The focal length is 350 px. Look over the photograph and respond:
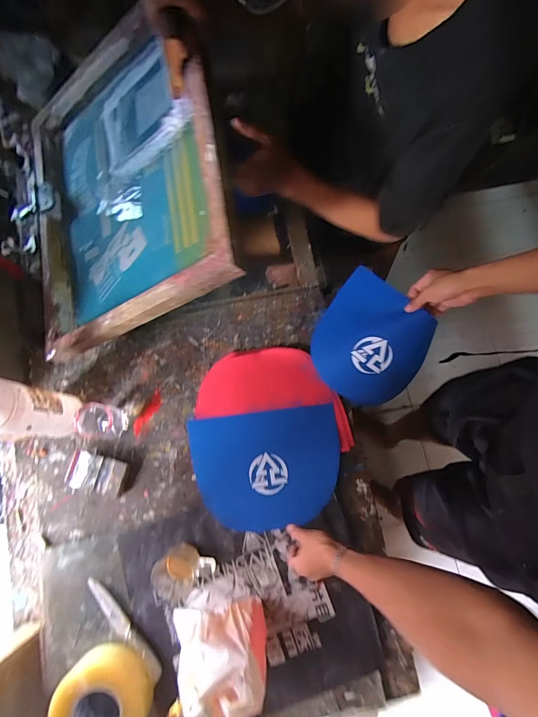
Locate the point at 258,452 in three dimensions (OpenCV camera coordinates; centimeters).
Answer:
(-2.0, 18.9, 68.7)

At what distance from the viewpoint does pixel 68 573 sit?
0.634 m

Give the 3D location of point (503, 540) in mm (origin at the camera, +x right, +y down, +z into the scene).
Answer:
(308, 240, 441)

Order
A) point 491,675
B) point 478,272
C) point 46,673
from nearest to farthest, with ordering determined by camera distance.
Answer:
1. point 491,675
2. point 478,272
3. point 46,673

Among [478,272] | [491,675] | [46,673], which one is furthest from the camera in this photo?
[46,673]

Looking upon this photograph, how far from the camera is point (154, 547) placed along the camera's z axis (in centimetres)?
64.4

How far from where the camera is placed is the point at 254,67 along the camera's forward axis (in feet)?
2.584

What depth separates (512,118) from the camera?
134.1cm

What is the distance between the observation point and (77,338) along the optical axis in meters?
0.632

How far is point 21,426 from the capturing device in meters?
0.559

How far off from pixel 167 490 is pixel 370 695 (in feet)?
1.688

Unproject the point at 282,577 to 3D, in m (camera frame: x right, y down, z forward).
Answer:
(0.026, 0.412, 0.634)

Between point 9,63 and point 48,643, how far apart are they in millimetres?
1261

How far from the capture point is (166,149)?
62.0 cm

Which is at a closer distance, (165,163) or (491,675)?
(491,675)

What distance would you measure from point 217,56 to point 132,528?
0.968 meters

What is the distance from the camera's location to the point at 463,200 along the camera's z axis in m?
1.498

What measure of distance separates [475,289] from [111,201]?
671 mm

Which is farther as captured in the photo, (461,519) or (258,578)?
(258,578)

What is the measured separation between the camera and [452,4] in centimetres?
47.0

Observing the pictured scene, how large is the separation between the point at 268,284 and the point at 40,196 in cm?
76.6

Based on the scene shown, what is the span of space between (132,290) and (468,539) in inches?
27.42

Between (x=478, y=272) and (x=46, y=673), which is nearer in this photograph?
(x=478, y=272)
